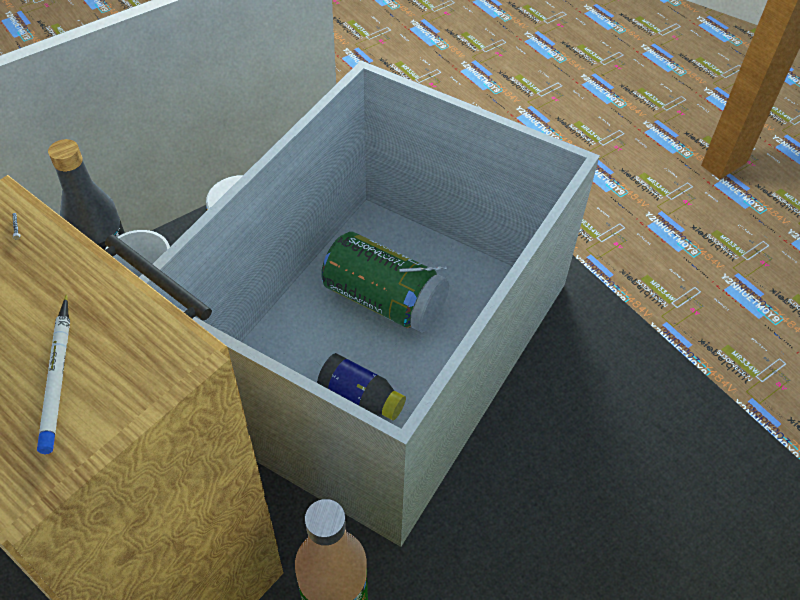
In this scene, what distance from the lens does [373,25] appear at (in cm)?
270.7

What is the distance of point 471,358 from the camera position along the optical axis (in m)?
0.782

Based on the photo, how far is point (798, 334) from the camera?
200.9cm

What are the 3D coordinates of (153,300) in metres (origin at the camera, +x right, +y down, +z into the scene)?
(-0.170, 0.000, 0.596)

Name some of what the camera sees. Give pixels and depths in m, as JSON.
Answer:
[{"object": "jar", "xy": [384, 282], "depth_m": 0.991}]

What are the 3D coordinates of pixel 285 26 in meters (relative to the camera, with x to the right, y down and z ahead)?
(-0.177, -0.422, 1.331)

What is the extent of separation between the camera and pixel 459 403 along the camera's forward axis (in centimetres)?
82.2

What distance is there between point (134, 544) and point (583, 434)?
1.759 ft

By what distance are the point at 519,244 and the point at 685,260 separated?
1216 mm

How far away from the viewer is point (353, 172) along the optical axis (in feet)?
3.583

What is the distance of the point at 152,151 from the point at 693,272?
1363mm

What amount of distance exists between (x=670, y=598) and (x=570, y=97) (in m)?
1.898

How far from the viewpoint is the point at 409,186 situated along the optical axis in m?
1.097

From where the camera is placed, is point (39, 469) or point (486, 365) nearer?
point (39, 469)

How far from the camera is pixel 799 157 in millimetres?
2374

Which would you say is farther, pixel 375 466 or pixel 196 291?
pixel 196 291

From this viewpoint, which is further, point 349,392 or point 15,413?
point 349,392

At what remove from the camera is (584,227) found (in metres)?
2.202
